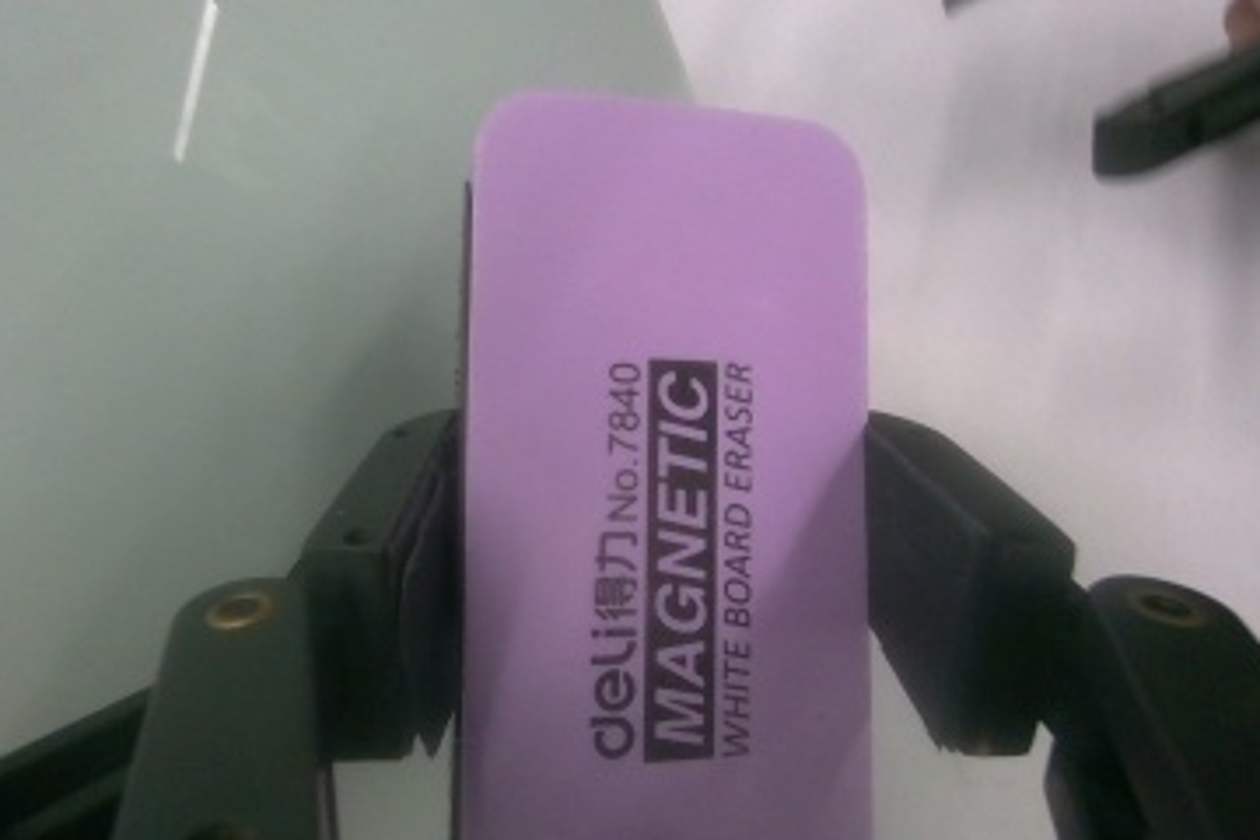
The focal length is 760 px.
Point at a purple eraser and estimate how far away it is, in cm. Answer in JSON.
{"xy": [666, 642], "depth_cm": 7.7}
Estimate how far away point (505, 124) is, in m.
0.081
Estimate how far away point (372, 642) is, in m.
0.066
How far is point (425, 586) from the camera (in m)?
0.073
